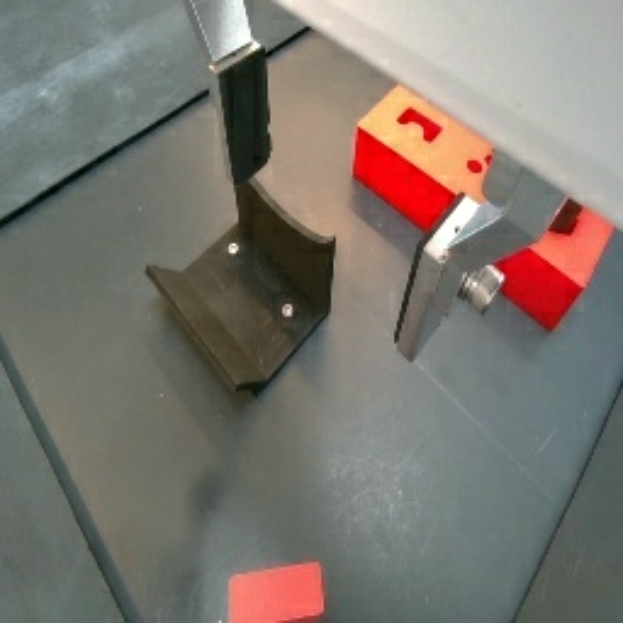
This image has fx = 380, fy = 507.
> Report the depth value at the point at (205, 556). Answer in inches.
Roughly 10.2 in.
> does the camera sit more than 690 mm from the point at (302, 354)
Nope.
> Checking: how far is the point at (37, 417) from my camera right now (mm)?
Roughly 300 mm.
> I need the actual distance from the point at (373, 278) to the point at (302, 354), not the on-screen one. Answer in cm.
Roughly 9.1 cm.
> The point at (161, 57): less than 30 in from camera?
Yep.
